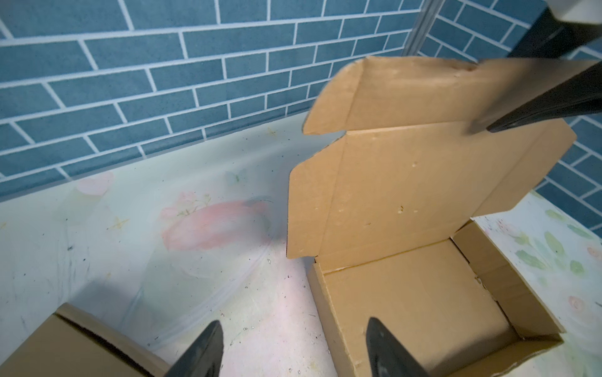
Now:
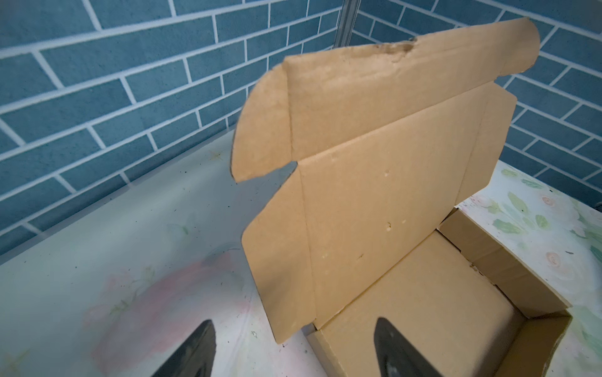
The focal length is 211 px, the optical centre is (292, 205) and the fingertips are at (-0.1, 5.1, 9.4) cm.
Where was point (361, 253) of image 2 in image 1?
[370, 221]
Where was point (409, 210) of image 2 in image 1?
[424, 204]
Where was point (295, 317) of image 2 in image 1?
[304, 245]
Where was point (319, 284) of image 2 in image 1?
[329, 230]
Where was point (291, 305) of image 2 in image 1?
[305, 235]
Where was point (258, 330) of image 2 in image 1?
[272, 259]
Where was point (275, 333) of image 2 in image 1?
[288, 251]
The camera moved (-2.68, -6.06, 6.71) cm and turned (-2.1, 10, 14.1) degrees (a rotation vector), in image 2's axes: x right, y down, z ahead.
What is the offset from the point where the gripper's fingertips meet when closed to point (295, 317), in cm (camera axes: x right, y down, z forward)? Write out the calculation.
In image 1: (304, 245)
Lens distortion: small
Without the rotation = (304, 245) rotated by (2.1, -10, -14.1) degrees = (276, 238)
Shift in y = 238 − 317 = -79 px
Pixels from centre = 238 − 205 = 33 px
Depth = (focal length × move down − pixels from centre × move ahead) / shift = (211 × (-6.06) − 33 × 6.71) / (-79) = (-1278.66 − 221.43) / (-79) = -1500.09 / (-79) = 19.0 cm
Right of the camera ≈ 0.2 cm
Down from the camera ≈ 9.3 cm
From the fingertips = (right, down, depth) − fingertips = (0.2, 9.3, 19.0) − (-0.1, 5.1, 9.4) = (0.3, 4.2, 9.6) cm
Is that point where the fingertips would close? no
